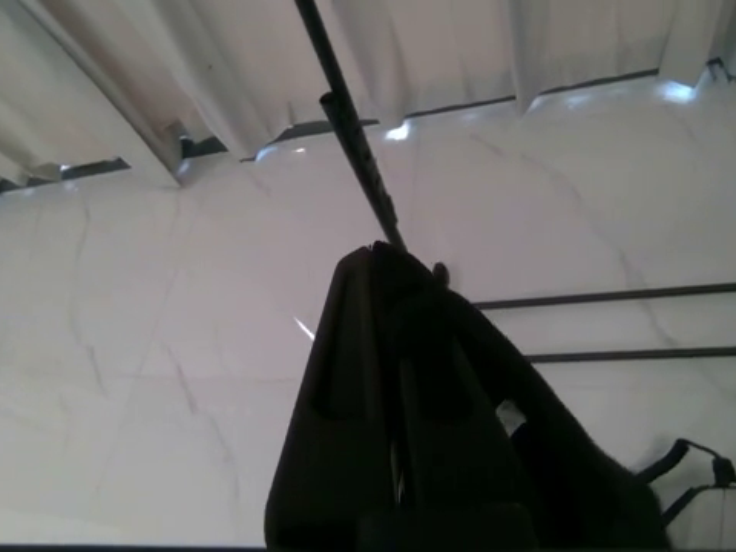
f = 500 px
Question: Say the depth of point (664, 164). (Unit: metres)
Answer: Roughly 1.312 metres

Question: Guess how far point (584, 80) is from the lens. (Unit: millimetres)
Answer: Roughly 1485 millimetres

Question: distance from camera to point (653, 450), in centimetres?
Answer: Roughly 99.2 centimetres

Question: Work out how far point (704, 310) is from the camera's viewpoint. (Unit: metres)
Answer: Roughly 1.098 metres

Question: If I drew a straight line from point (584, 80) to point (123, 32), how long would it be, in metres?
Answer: Roughly 1.377 metres

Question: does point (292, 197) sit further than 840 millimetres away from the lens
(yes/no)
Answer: Yes

